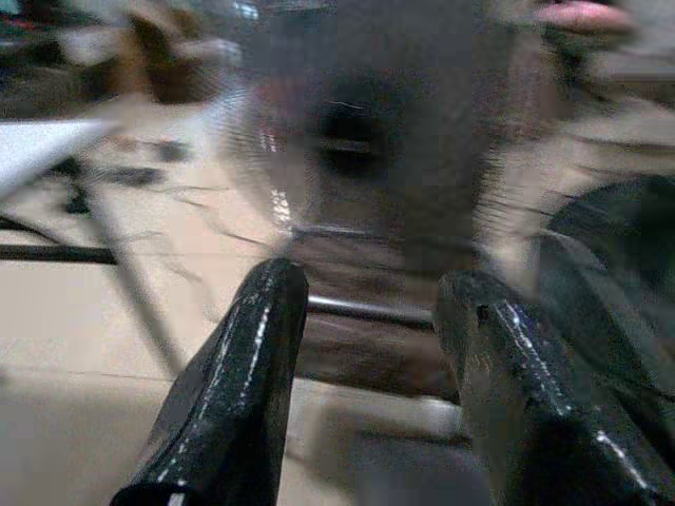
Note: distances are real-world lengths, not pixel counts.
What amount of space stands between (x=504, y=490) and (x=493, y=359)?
0.020 metres

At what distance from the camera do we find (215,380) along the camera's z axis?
0.061 metres

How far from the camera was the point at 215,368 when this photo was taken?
63 mm

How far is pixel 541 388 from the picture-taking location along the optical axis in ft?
0.202

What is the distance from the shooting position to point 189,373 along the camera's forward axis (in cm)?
6.5

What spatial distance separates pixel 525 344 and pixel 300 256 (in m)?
0.784

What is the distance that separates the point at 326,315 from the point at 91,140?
46.8 centimetres

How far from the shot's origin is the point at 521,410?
63 millimetres

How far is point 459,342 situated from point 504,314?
0.050ft

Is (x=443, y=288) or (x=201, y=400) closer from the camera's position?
(x=201, y=400)

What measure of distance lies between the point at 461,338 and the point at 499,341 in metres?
0.014

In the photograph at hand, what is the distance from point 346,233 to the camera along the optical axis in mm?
845

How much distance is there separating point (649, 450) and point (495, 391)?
0.021 m

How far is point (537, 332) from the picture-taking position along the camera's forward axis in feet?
0.228

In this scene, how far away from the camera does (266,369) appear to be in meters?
0.065

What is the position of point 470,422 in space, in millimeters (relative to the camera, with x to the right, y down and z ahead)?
(25, 32, 79)

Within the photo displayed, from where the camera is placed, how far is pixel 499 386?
0.070 metres

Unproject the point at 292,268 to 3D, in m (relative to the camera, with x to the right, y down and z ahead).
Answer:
(-0.010, 0.004, 0.095)

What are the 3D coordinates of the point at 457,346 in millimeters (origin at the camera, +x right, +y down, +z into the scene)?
(24, 20, 87)
